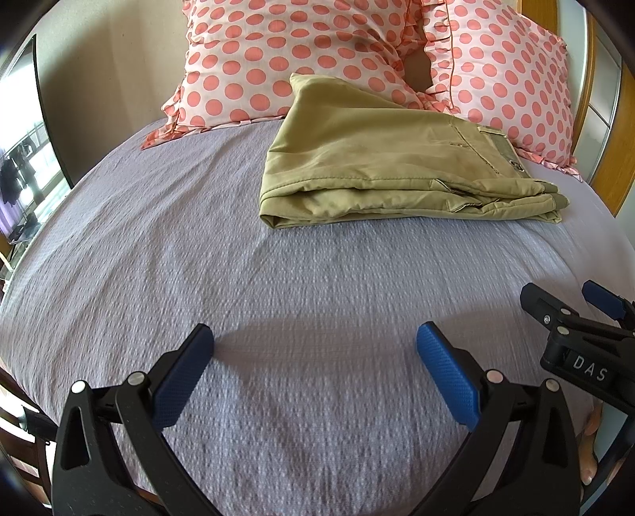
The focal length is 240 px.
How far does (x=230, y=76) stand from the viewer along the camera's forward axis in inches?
10.61

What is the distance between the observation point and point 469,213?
0.149m

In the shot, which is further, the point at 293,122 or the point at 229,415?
the point at 293,122

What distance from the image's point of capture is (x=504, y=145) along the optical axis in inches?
9.85

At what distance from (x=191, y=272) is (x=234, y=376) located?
7.3 cm

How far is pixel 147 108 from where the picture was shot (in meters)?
0.437

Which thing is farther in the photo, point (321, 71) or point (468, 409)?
point (321, 71)

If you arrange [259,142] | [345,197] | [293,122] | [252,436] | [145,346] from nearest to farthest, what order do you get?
[252,436]
[145,346]
[345,197]
[293,122]
[259,142]

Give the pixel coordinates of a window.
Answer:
[19, 166]

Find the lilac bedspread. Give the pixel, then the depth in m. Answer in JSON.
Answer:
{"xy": [197, 245], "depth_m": 0.154}

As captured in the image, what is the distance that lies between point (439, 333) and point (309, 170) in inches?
5.11

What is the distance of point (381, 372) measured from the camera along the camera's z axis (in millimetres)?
102

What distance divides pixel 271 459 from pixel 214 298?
0.295ft

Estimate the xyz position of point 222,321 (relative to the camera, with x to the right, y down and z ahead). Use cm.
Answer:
(-5.0, 3.3, 11.8)

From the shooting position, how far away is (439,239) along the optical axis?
0.518 ft

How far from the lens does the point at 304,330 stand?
0.116 meters

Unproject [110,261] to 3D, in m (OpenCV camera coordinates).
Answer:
(-0.165, 0.002, 0.142)

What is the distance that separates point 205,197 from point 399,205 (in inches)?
6.14

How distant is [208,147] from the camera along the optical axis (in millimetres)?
262
